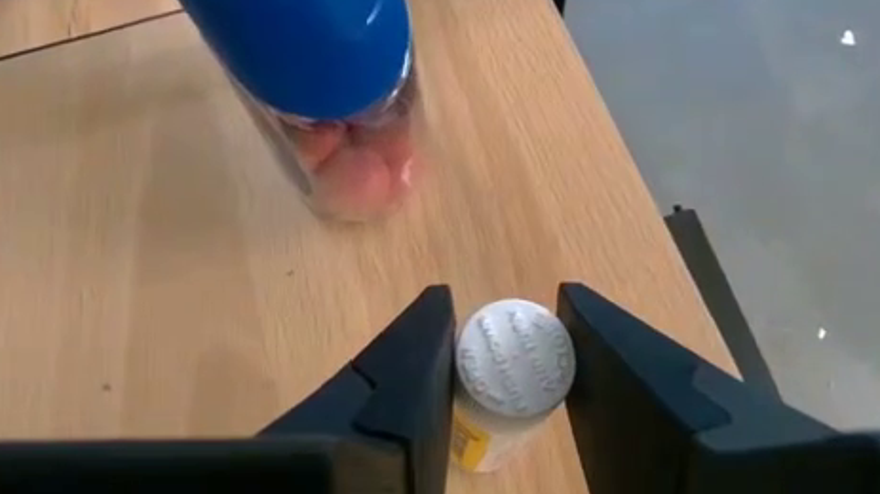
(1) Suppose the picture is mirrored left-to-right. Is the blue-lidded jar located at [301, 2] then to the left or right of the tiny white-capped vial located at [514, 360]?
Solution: right
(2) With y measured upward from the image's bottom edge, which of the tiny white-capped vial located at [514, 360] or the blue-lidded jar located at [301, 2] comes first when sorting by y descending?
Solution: the blue-lidded jar
